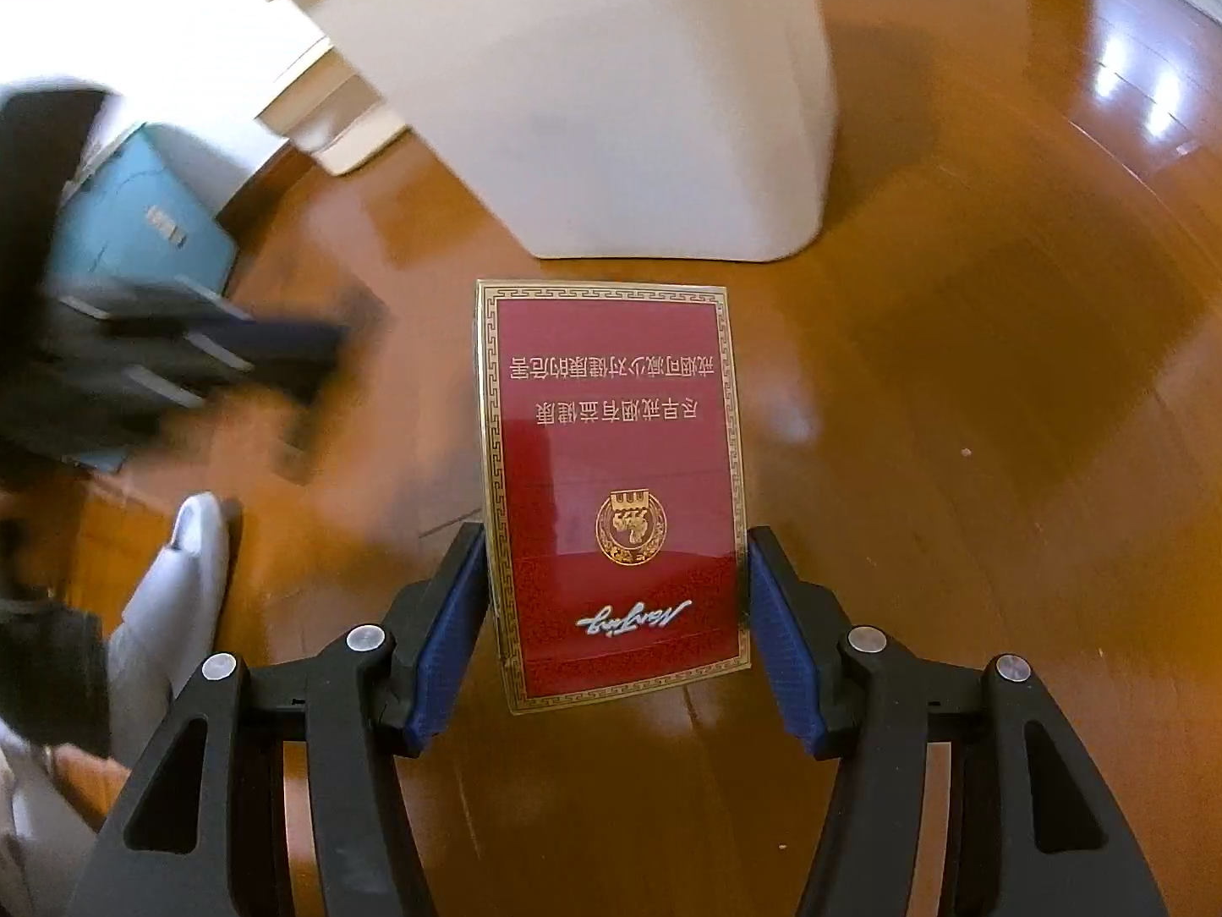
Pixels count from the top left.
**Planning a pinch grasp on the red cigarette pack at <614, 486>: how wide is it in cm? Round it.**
~6 cm.

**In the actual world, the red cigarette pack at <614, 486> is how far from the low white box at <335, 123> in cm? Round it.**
~72 cm.

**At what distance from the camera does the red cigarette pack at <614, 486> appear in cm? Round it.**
~11 cm.

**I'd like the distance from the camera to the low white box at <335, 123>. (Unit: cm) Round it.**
~57 cm.

